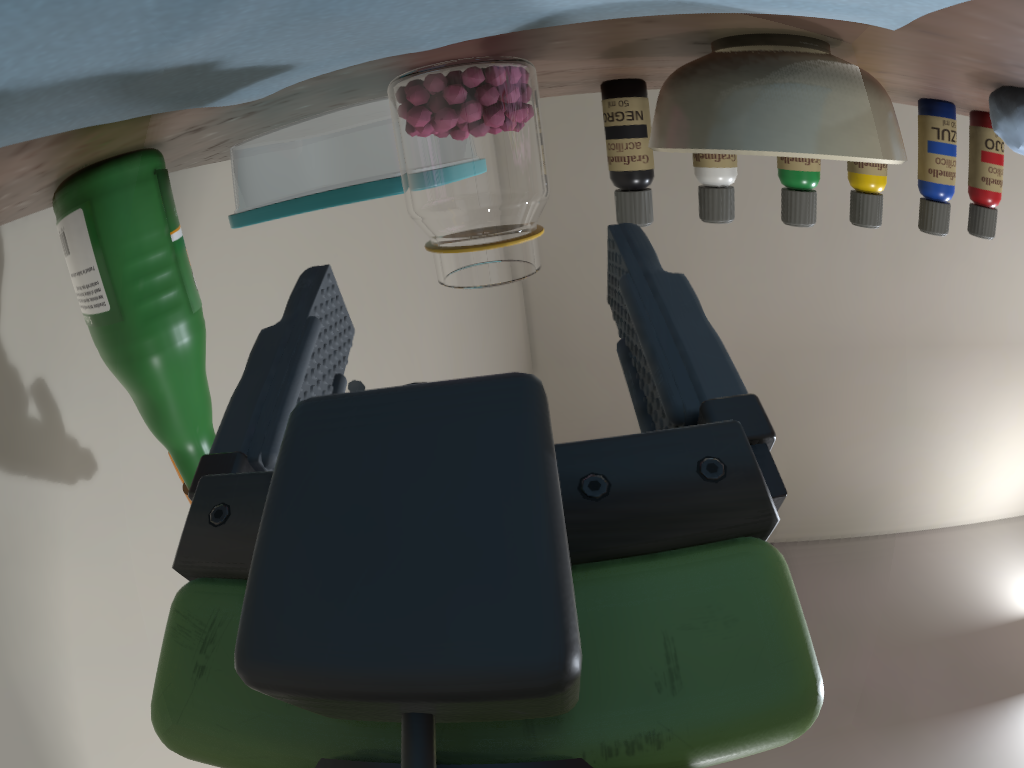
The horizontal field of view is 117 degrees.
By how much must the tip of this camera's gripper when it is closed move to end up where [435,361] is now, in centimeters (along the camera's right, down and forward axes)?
(-12.6, -0.8, 74.6)

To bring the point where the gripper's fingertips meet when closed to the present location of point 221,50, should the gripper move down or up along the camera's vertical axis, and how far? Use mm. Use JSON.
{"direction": "up", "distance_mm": 36}

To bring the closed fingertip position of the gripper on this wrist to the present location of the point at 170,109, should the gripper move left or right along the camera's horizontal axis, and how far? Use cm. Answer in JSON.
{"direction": "left", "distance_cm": 8.5}

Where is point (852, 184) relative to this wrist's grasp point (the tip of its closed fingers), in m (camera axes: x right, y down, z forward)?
(0.237, -0.099, 0.106)

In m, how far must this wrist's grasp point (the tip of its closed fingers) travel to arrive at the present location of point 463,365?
0.898

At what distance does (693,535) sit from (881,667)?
1.991 meters

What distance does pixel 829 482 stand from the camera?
5.578ft

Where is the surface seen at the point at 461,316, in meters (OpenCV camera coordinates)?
(-0.105, -0.141, 1.038)

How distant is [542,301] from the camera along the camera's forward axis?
1.617m

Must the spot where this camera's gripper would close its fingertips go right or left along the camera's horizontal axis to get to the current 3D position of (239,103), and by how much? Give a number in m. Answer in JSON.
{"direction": "left", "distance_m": 0.076}

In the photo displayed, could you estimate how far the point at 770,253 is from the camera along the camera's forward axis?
1376 millimetres

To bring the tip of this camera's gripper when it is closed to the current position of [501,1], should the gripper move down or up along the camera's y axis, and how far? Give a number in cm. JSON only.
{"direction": "up", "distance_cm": 5.1}

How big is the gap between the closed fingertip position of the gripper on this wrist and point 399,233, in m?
0.655

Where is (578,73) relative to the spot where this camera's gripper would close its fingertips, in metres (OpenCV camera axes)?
(0.047, -0.126, 0.068)

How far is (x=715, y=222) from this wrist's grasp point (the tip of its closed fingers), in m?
0.208

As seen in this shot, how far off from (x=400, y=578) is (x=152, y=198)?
7.61 inches

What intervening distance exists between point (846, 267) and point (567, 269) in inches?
36.17

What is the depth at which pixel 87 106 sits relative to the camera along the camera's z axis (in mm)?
71

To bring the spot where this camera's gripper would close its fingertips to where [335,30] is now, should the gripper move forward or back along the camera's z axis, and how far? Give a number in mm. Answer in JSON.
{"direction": "back", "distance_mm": 68}

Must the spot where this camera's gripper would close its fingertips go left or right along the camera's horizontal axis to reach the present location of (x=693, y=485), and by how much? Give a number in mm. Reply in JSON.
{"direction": "right", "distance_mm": 39}
